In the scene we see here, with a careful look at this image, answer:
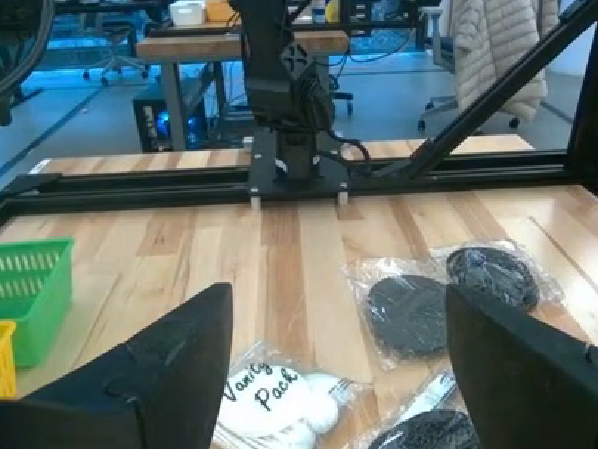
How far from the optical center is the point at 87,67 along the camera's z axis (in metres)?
4.446

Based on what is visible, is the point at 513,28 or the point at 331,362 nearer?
the point at 331,362

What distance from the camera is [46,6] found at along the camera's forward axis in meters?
0.259

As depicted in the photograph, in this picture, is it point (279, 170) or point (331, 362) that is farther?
point (279, 170)

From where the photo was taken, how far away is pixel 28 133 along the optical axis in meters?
3.370

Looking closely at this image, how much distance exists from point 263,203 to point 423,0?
144.9cm

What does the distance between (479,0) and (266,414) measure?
2.693m

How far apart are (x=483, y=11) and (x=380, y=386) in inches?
103.56

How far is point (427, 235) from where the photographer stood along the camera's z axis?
0.514 m

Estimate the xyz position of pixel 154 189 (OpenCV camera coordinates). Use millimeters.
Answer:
(-185, -44, 612)

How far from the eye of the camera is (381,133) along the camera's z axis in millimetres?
3048

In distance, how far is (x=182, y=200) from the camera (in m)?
0.601

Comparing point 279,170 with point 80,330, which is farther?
point 279,170

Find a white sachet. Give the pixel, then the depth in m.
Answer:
(269, 402), 0.307 m

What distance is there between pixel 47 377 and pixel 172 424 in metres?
0.354

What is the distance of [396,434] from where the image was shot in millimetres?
279

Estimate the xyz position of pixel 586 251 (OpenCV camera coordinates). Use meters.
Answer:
(0.289, 0.027, 0.475)

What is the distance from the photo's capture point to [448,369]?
346 mm
